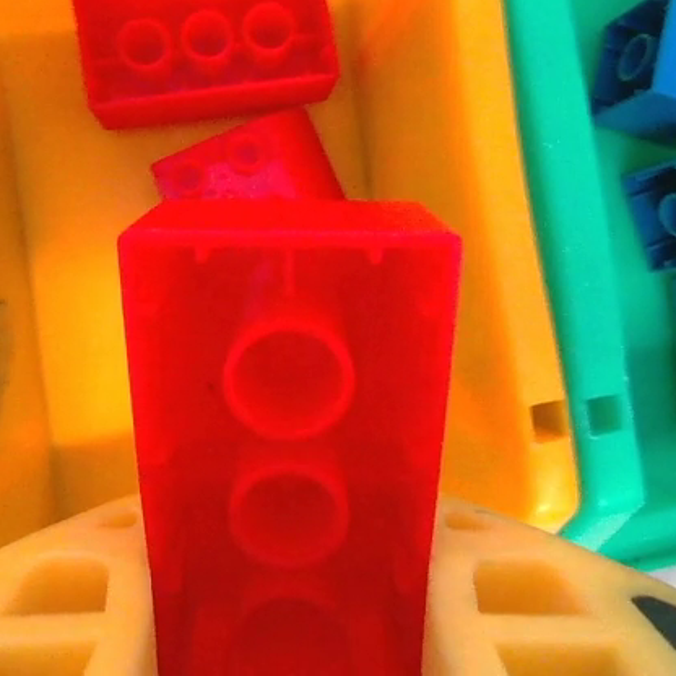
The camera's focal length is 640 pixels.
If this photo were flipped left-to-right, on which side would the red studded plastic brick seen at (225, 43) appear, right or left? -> Right
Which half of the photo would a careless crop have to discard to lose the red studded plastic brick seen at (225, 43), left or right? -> Left
